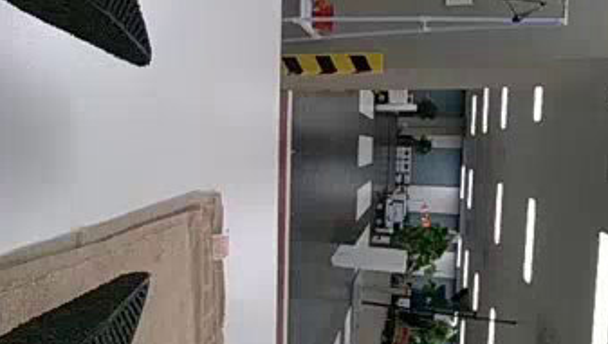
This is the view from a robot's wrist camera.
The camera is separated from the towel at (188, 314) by thirty-six centimetres.
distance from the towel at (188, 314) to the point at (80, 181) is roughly seventeen centimetres
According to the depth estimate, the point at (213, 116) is thirty-nine centimetres from the camera.
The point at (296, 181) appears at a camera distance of three hundred forty-seven centimetres.
